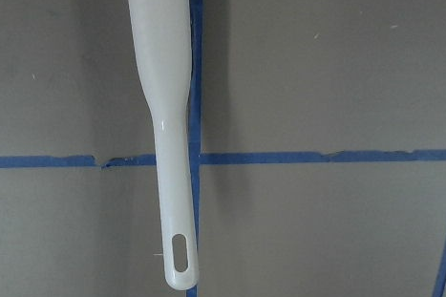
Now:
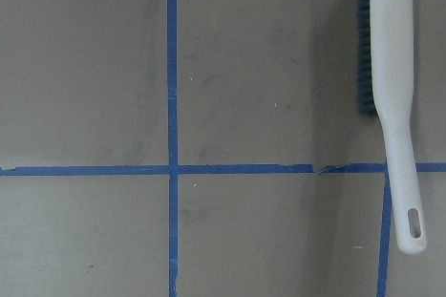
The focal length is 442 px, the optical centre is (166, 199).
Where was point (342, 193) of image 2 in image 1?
[135, 191]
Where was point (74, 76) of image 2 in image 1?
out of view
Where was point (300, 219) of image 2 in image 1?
[85, 222]
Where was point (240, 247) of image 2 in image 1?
[14, 256]
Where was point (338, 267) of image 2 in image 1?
[138, 277]
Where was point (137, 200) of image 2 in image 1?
out of view
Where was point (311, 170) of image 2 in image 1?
[93, 163]
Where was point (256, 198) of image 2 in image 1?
[25, 197]
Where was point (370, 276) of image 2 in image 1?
hidden
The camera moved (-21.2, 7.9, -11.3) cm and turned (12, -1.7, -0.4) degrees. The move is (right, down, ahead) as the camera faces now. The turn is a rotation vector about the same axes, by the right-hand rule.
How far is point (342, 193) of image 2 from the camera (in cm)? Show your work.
Match in image 1: (135, 191)
Lens distortion: small
Corrected for the turn = (135, 191) rotated by (-12, 1.7, 0.4) degrees = (147, 284)
Shift in x = 147 - 342 = -195 px
Pixels from centre = 147 - 166 = -19 px
Depth = (focal length * move right - pixels from centre * move ahead) / shift = (442 * (-21.2) - (-19) * (-11.3)) / (-195) = (-9370.4 - 214.7) / (-195) = -9585.1 / (-195) = 49.2 cm
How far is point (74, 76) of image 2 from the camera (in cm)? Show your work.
Match in image 1: out of view, so can't triangulate
Depth by eye: about 47.5 cm
